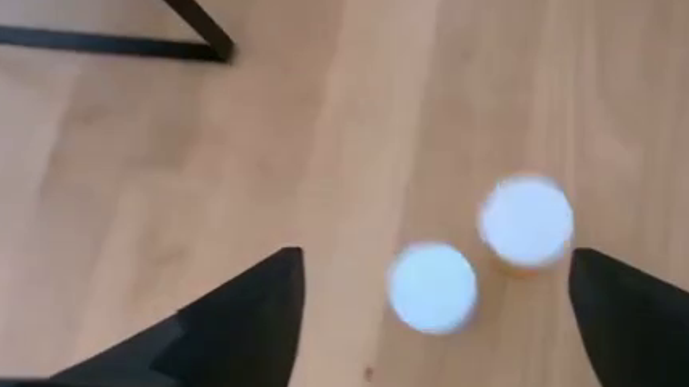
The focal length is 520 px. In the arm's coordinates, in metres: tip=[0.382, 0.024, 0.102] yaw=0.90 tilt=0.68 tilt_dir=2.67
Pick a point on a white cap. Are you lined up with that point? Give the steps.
White cap: at (432, 270)
Where the gripper would land if lowered straight down: (447, 300)
Offset right in the picture ≈ -0.005 m
Offset up in the picture ≈ 0.009 m
Picture right, in the arm's axes = (cos(yaw), sin(yaw)) = (cos(0.90), sin(0.90)) = (0.622, 0.783)
Picture up, in the arm's axes = (-sin(yaw), cos(yaw)) = (-0.783, 0.622)
Move = offset right × picture right + offset up × picture up = -0.005 × (0.622, 0.783) + 0.009 × (-0.783, 0.622) = (-0.010, 0.002) m
New position = tip + move = (0.382, 0.024) + (-0.010, 0.002) = (0.372, 0.026) m
Distance to move = √((-0.010)² + 0.002²) = 0.010 m
Lined up (within 0.02 m)? 0.010 < 0.02, so yes
